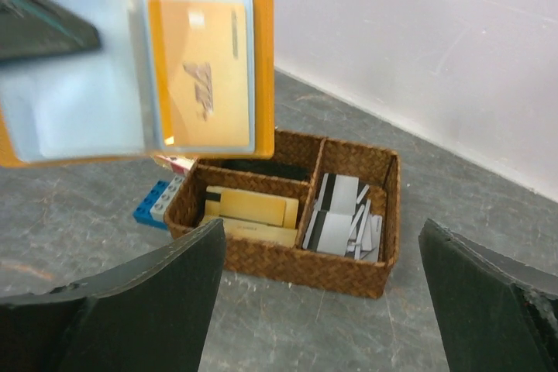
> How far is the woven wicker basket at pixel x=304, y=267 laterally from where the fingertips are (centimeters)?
left by 2.3
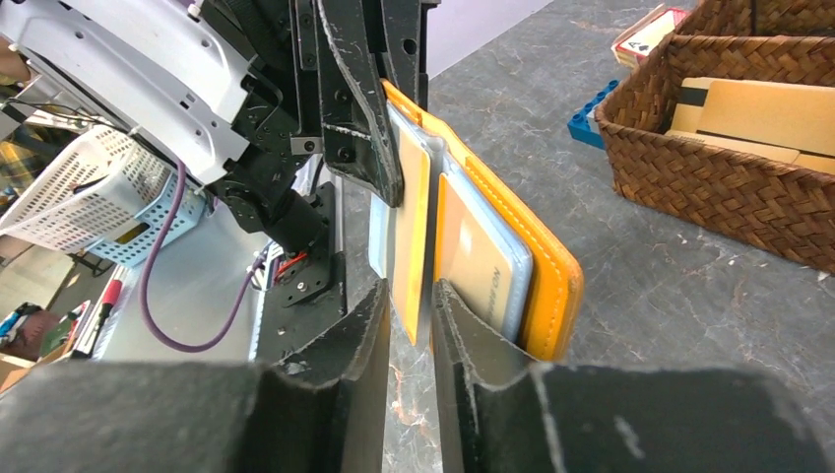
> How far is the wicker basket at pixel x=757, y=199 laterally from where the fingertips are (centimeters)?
right by 19.4
